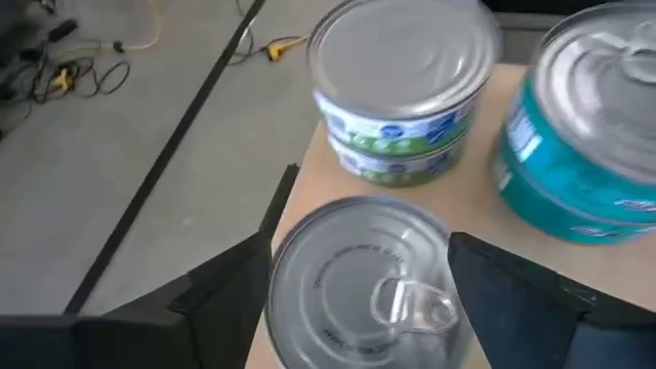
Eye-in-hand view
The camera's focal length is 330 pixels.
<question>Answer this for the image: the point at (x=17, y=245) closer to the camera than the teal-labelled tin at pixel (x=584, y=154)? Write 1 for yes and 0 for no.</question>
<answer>0</answer>
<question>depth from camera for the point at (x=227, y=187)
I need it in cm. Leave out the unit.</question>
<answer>132.0</answer>
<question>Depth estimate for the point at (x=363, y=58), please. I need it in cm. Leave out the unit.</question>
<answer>14.4</answer>
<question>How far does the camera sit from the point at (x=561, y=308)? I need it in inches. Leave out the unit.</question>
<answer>2.4</answer>
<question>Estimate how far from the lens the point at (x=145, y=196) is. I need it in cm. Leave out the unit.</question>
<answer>138.2</answer>
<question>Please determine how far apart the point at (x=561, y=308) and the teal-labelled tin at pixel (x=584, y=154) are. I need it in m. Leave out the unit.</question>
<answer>0.076</answer>
